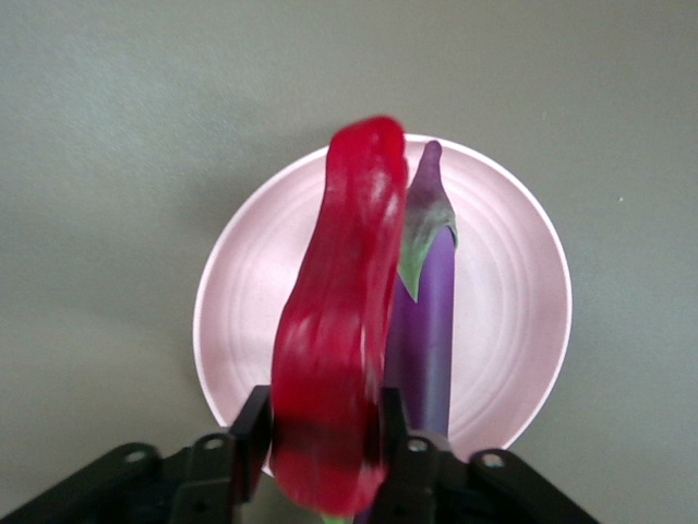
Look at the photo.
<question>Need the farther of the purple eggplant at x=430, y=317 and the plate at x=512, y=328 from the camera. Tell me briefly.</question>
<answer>Farther: the plate</answer>
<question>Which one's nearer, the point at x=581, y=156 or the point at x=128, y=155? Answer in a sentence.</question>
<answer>The point at x=128, y=155 is closest.</answer>
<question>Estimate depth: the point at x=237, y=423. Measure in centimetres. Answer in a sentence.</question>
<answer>I'd say 13.2cm.</answer>
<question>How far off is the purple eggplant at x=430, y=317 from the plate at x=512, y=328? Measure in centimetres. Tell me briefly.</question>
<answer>7.8cm or so.</answer>
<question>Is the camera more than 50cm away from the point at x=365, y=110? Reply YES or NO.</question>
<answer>NO</answer>
